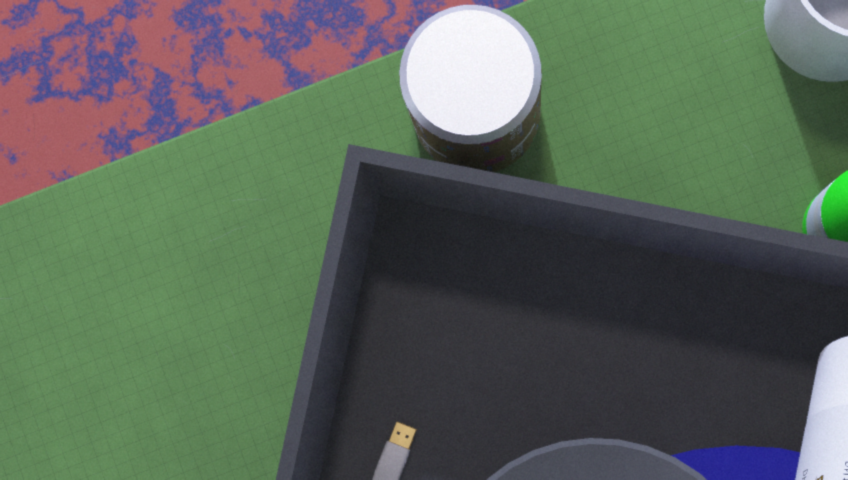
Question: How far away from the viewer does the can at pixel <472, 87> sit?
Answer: 875 mm

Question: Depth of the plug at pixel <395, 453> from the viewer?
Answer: 952 mm

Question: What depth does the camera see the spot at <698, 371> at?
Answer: 955 mm

